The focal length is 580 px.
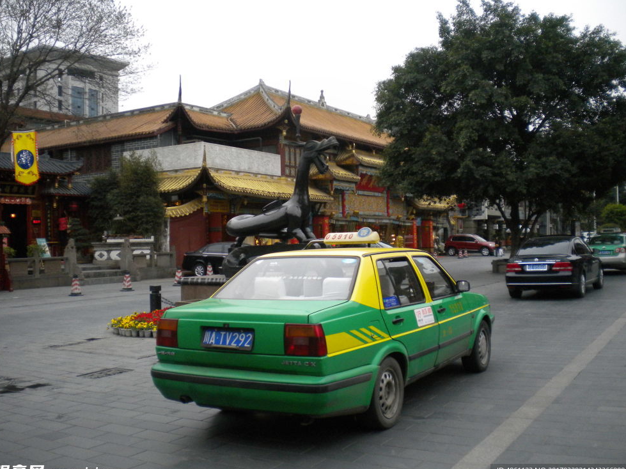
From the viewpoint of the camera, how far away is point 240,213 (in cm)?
2885

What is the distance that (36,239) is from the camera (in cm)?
2547

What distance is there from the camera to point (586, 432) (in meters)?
4.40

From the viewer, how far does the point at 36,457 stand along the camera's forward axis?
4148 millimetres

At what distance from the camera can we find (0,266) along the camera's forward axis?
1850 centimetres

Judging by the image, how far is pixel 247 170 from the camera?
2937 centimetres

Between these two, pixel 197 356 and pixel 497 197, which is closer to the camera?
pixel 197 356

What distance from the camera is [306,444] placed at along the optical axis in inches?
170

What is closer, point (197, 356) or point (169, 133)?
point (197, 356)

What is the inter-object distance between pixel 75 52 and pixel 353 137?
16.7 m

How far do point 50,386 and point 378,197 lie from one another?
3416 cm

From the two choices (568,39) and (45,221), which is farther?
(45,221)

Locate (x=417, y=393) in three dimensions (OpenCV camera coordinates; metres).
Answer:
(1.01, 1.54, 5.63)

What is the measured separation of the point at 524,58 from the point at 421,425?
58.0 ft

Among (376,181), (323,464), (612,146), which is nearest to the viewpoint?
(323,464)

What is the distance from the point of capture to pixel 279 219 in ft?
41.9

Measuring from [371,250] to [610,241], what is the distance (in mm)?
18285

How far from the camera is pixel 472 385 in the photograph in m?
5.93

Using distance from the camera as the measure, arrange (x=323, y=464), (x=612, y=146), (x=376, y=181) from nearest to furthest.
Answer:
1. (x=323, y=464)
2. (x=612, y=146)
3. (x=376, y=181)

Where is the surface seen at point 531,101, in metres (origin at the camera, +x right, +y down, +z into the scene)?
(7.13, -4.35, 19.04)

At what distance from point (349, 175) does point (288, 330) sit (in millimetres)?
30781

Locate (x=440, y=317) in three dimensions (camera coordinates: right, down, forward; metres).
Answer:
(1.19, 0.78, 5.47)

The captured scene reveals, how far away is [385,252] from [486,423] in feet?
5.38
